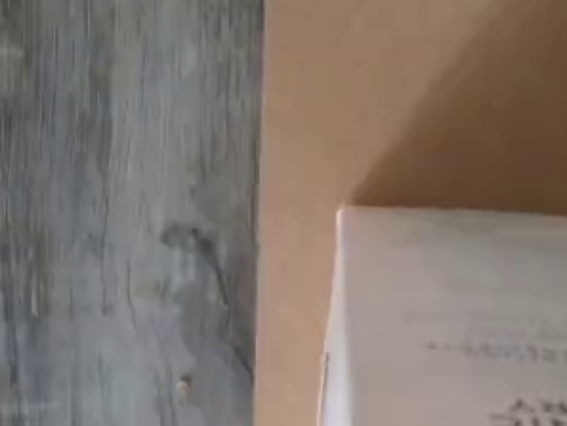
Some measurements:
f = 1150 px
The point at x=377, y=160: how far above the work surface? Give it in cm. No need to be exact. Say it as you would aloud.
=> Zero centimetres
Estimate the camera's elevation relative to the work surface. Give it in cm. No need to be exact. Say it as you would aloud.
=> Thirty centimetres
